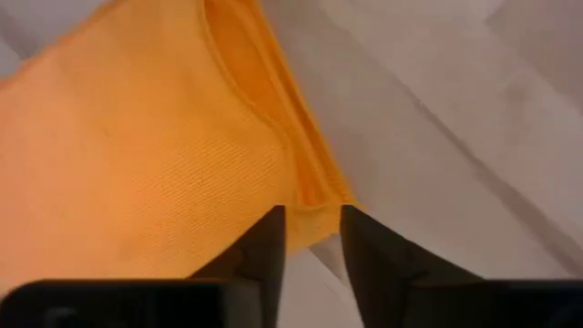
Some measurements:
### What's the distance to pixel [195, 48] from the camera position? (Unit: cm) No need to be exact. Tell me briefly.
Pixel [195, 48] has a depth from the camera of 15 cm.

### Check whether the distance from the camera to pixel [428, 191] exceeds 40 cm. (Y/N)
N

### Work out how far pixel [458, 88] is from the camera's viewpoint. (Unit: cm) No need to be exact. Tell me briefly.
Pixel [458, 88] has a depth from the camera of 14 cm.

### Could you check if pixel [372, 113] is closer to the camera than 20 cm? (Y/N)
Y

